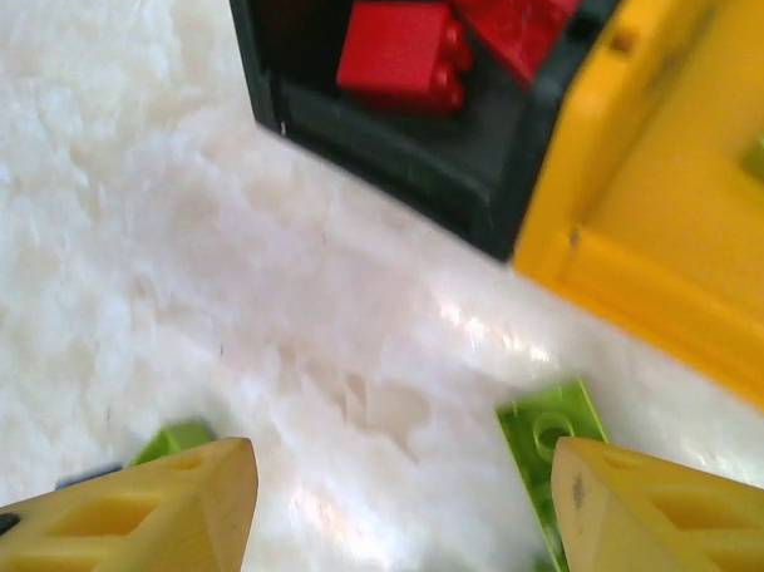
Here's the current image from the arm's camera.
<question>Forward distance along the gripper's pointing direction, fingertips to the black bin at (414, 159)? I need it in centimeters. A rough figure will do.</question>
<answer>10</answer>
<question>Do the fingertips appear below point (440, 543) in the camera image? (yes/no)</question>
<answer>no</answer>
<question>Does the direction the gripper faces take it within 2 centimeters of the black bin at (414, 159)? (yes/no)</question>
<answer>no</answer>
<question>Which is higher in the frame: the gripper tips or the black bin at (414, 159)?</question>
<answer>the black bin at (414, 159)</answer>
